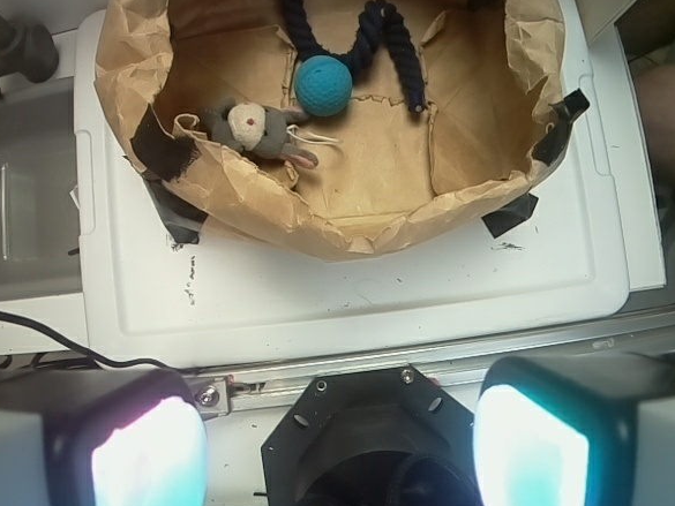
i need the depth for the point at (276, 198)
Answer in centimetres. Use a full sentence.
=> In camera coordinates, the point at (276, 198) has a depth of 16.4cm.
how far away is the gray animal from the camera in this shot
Answer in centimetres. Use a full sentence.
=> Looking through the camera, the gray animal is about 25.0cm away.
How far are the point at (194, 182) and the point at (224, 91) from each other? Answer in centimetres. Use a full sentence.
=> A string stretched from the point at (194, 182) to the point at (224, 91) would measure 15.0cm.
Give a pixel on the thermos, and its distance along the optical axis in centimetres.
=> I can't see the thermos here.
